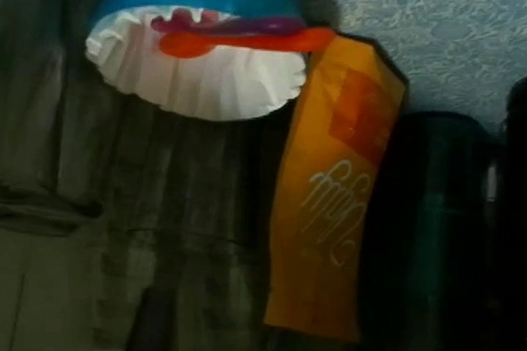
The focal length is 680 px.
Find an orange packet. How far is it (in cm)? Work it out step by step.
Position in the image: (352, 95)
Opposite edges: (304, 333), (359, 41)
Apparent size = √((359 - 304)² + (333 - 41)²) = 297 px
Actual size ≈ 17.7 cm
Distance from the camera = focal length × actual size / apparent size = 680 × 17.7 / 297 = 40.5 cm
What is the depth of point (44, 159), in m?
0.347
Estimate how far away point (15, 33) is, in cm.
33.8
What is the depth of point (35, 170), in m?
0.344
